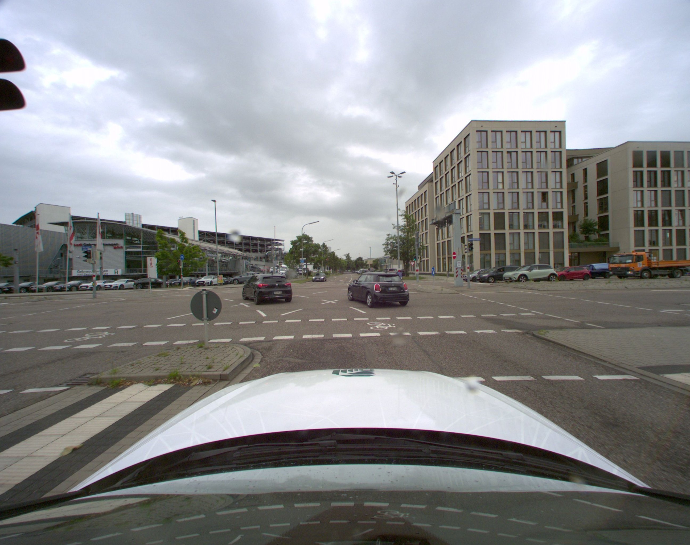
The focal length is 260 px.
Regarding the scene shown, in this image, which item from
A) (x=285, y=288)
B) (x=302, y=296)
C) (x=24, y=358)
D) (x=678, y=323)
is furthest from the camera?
(x=302, y=296)

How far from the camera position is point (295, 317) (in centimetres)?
849

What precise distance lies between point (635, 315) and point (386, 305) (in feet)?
25.5

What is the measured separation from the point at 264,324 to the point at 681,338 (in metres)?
9.59

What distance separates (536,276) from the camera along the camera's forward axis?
21.7m

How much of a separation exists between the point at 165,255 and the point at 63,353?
27.8 m

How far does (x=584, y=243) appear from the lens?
48.3m

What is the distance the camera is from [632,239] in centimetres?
4607

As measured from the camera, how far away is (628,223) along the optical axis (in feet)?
152

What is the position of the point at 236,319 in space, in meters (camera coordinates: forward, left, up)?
(8.36, 3.68, -1.56)

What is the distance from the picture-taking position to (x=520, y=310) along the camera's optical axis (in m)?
9.04

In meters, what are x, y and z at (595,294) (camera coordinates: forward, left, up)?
(12.90, -12.26, -1.18)

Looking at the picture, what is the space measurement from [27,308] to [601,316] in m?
24.8

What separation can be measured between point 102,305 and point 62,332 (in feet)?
25.5

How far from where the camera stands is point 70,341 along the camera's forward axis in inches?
242

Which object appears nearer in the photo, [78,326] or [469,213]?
[78,326]

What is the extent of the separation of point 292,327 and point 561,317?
26.6 ft

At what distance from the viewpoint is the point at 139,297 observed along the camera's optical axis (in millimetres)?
16834

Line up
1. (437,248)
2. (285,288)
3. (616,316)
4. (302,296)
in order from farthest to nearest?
(437,248), (302,296), (285,288), (616,316)

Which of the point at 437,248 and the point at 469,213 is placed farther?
the point at 437,248

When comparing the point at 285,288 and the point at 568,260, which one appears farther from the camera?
the point at 568,260

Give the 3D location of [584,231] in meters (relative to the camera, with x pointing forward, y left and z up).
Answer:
(49.95, -45.38, 7.49)

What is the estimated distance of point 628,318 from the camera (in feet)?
24.8
